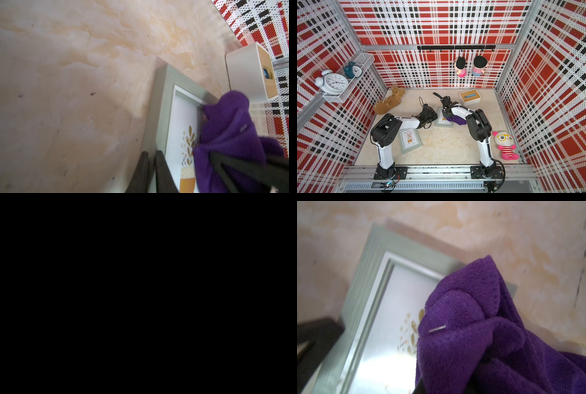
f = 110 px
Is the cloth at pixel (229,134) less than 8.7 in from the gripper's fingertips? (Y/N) Y
